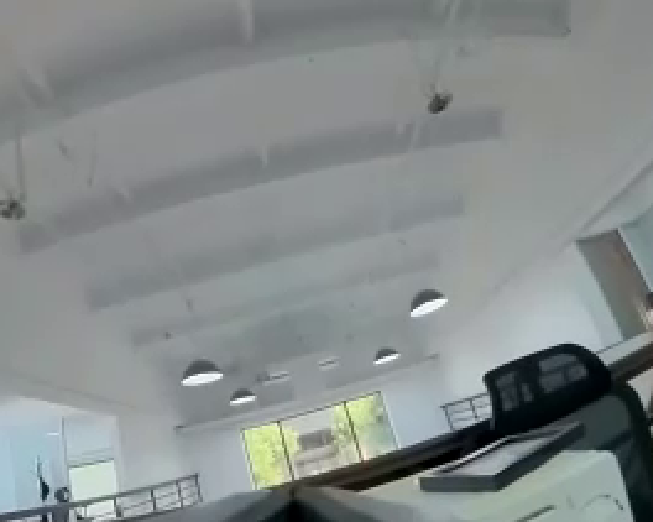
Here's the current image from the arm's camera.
The oven at x=592, y=488 appears at a camera distance of 0.23 meters.
The distance from the oven at x=592, y=488 to point x=50, y=107 is 3.18 meters.
The estimated distance from point x=453, y=216 to point x=461, y=134 is 1.54 meters.
From the look of it, point x=50, y=107 is 2.19 meters from the camera.
In camera coordinates, point x=453, y=216 has a depth of 5.33 meters.
In camera coordinates, point x=562, y=72 has a depth of 3.22 meters.
